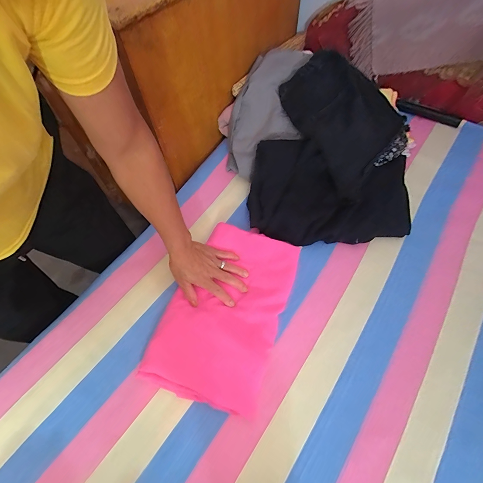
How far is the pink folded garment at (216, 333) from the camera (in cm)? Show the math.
Edges: (249, 232), (193, 400)
True size ≈ 31.8 cm
Apparent size = sqrt((249 - 193)^2 + (400 - 232)^2) = 177 px
Focal length ≈ 270 px
Depth = focal length * true size / apparent size = 270 * 31.8 / 177 = 48.5 cm
